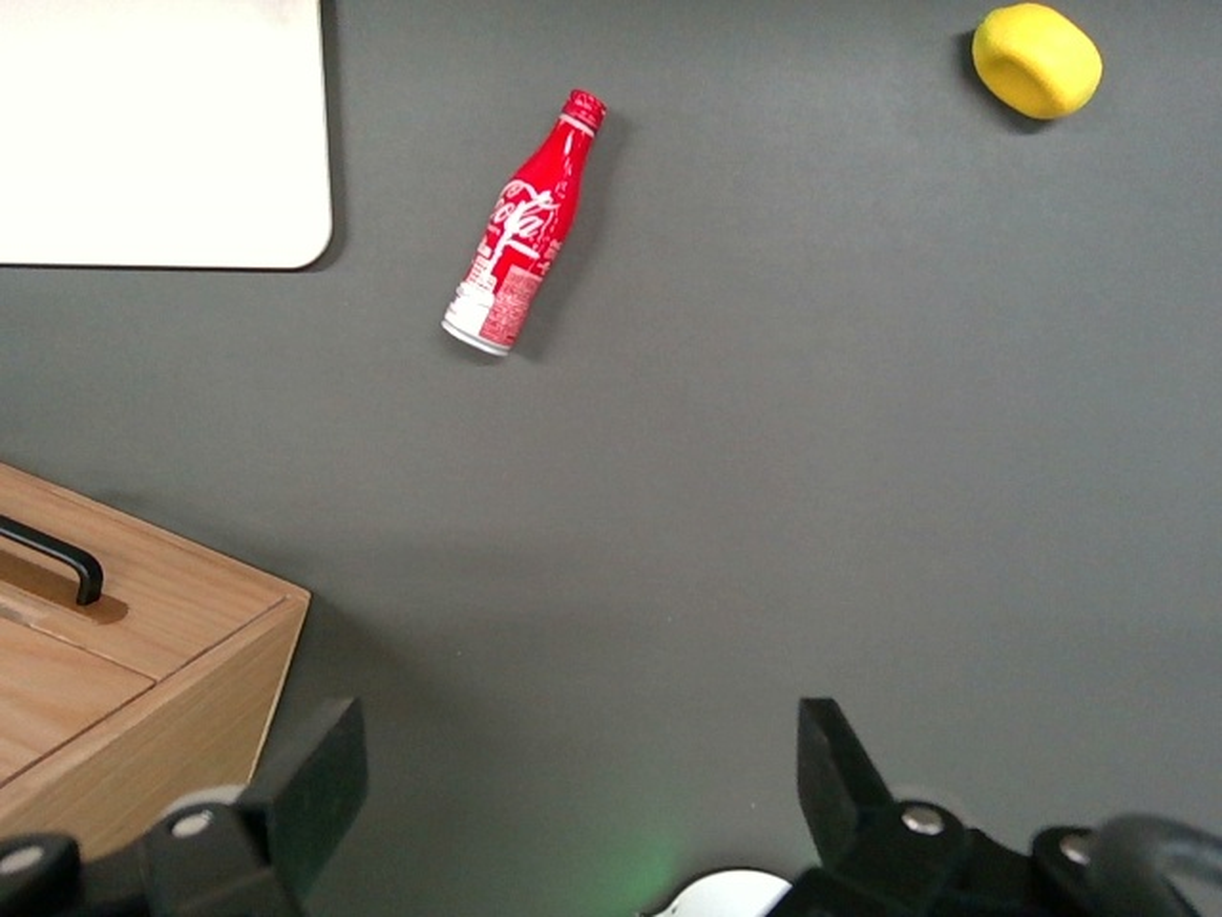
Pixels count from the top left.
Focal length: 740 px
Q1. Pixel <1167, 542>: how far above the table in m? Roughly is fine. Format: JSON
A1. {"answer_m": 0.00}

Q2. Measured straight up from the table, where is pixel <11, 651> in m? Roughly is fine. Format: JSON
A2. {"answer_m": 0.19}

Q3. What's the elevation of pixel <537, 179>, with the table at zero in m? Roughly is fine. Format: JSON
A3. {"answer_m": 0.05}

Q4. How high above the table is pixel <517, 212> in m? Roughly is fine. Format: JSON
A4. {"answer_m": 0.05}

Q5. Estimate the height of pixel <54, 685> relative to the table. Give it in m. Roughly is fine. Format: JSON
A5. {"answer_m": 0.20}

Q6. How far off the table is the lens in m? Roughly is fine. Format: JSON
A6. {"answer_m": 0.56}

